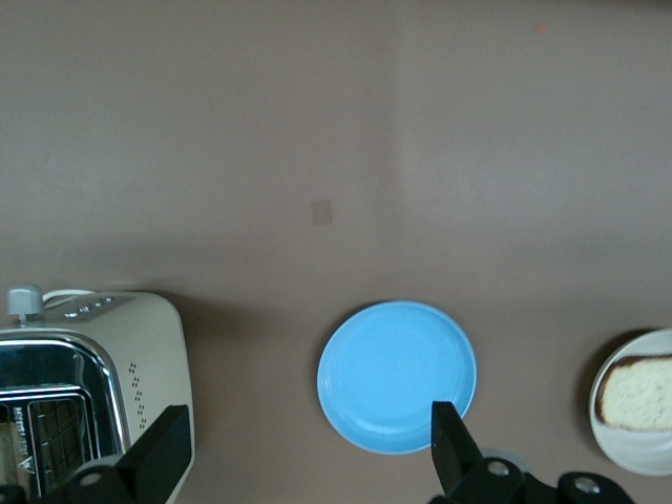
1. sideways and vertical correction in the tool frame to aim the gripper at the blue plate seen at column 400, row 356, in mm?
You'd move 87 mm to the right and 96 mm down.
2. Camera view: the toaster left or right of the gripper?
Confirmed: left.
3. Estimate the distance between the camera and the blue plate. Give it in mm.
Close to 519 mm.
